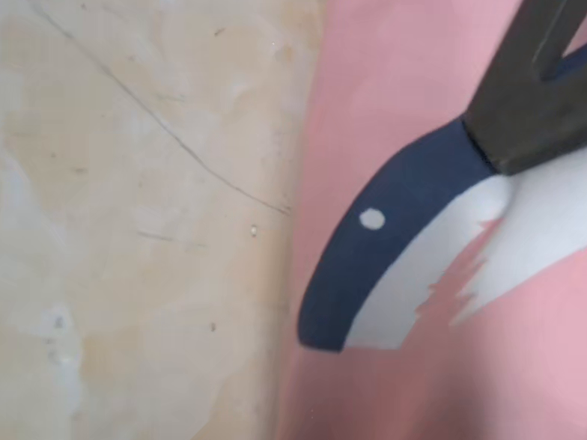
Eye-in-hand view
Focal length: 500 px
Input: Tell me the distance between the camera and point 531,141.
A) 0.300 m
B) 0.152 m
C) 0.078 m
Output: C
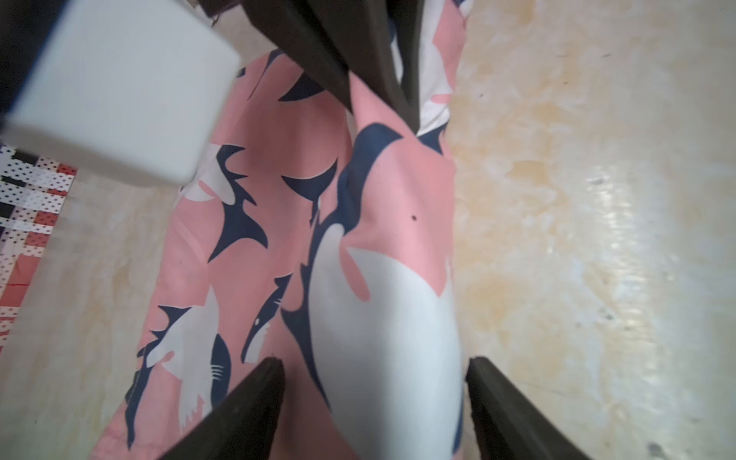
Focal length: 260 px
Input: Tell me the distance between the camera and point 627,153.
A) 0.134 m
B) 0.085 m
C) 0.331 m
D) 0.210 m
Output: A
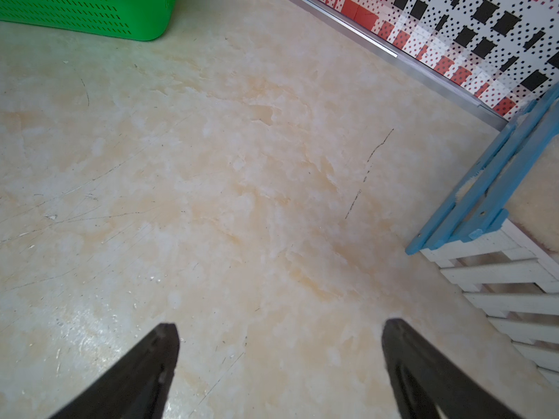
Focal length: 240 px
Input: Tell me the distance between the camera and point 35,233.
A) 0.265 m
B) 0.472 m
Output: A
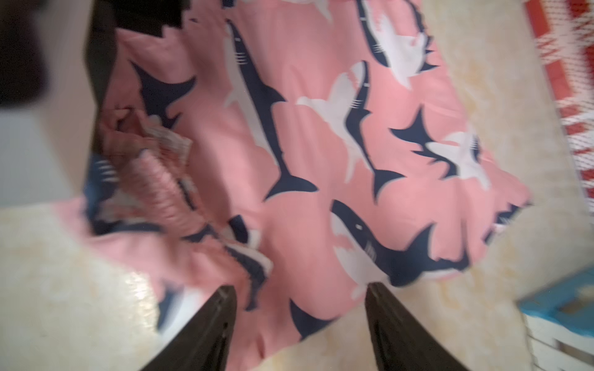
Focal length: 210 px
Input: Tell me the distance between the camera and point 400,185.
A) 0.235 m
B) 0.112 m
Output: A
